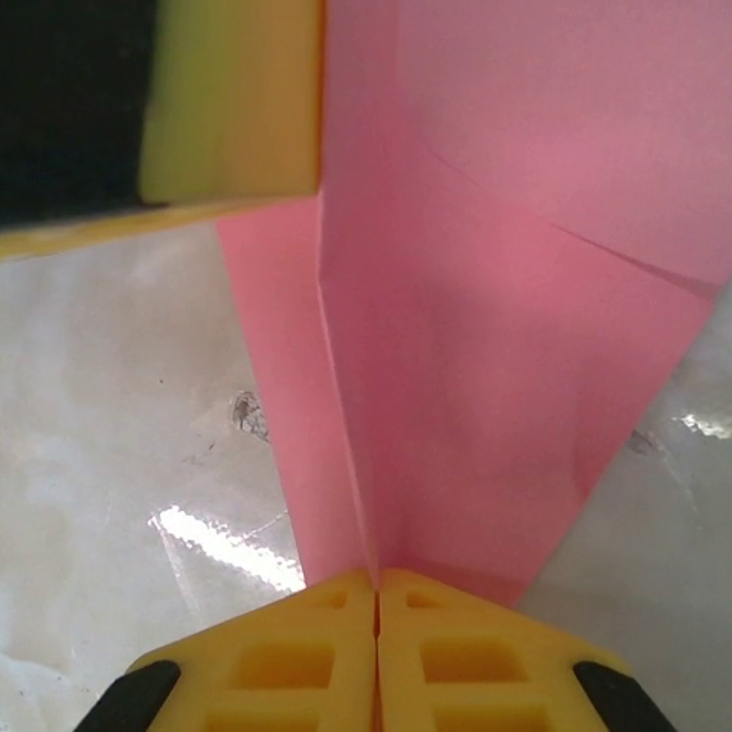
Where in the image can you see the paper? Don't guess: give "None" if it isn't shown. (499, 305)
